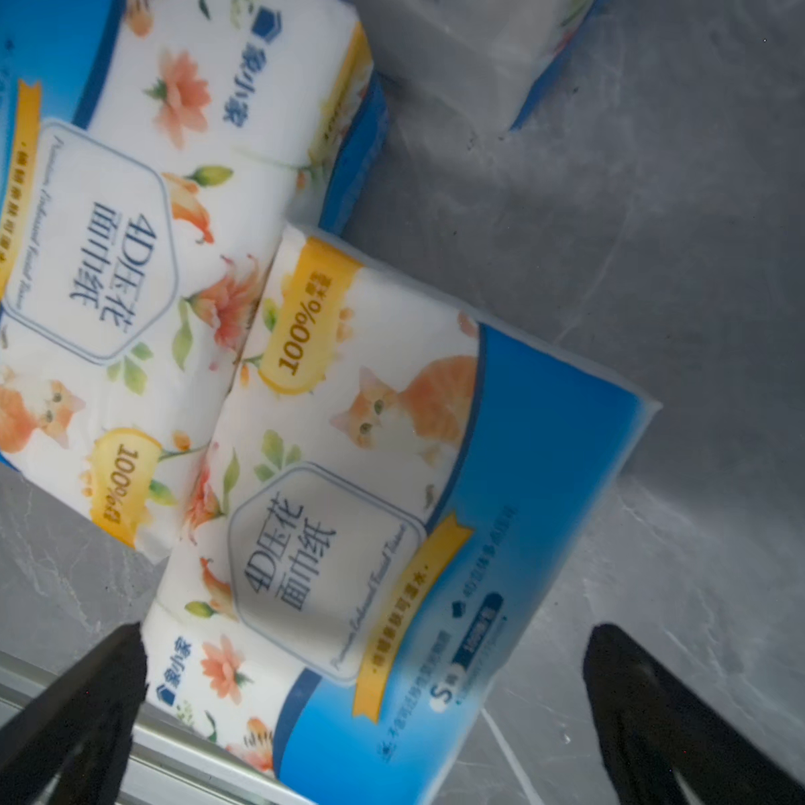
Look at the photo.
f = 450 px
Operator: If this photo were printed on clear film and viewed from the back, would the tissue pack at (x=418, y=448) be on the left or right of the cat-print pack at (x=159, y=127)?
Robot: left
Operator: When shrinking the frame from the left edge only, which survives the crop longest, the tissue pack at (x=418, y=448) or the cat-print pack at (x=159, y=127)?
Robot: the tissue pack
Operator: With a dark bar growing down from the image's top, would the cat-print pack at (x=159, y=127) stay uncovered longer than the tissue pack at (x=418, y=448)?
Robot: no
